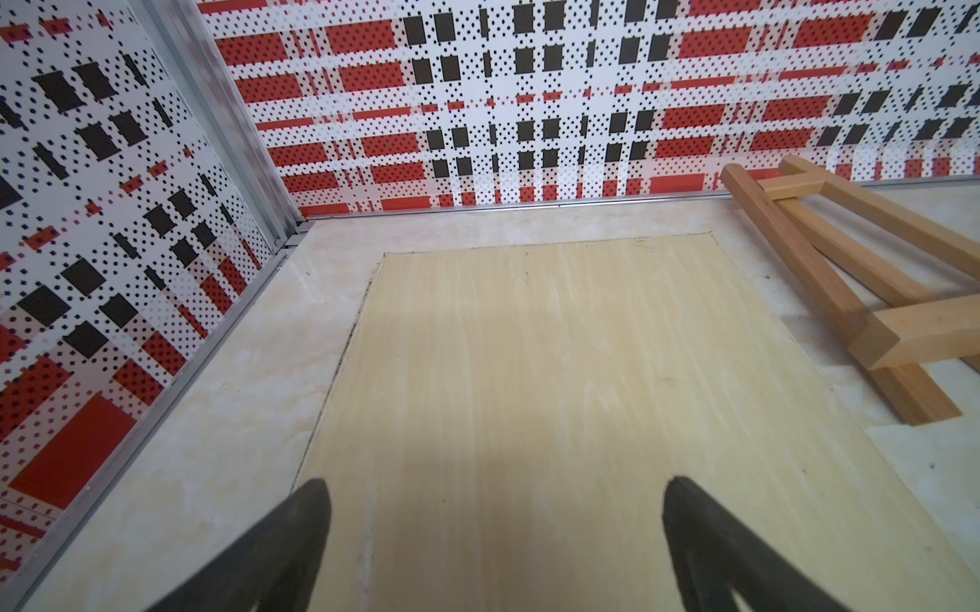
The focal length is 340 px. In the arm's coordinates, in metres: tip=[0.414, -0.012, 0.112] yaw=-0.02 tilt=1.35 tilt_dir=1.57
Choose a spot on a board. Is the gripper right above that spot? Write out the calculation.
Board: at (531, 370)
Where the gripper would land: (513, 587)
Error right in the picture ≈ 0.016 m
Error up in the picture ≈ 0.106 m
Picture right, in the arm's axes = (cos(yaw), sin(yaw)) = (cos(-0.02), sin(-0.02)) = (1.000, -0.020)
Picture up, in the arm's axes = (-sin(yaw), cos(yaw)) = (0.020, 1.000)
Move = error right × picture right + error up × picture up = 0.016 × (1.000, -0.020) + 0.106 × (0.020, 1.000) = (0.018, 0.106) m
New position = tip + move = (0.414, -0.012) + (0.018, 0.106) = (0.432, 0.094) m
Distance to move = √(0.018² + 0.106²) = 0.108 m
Lined up (within 0.02 m)? 0.108 ≥ 0.02, so no
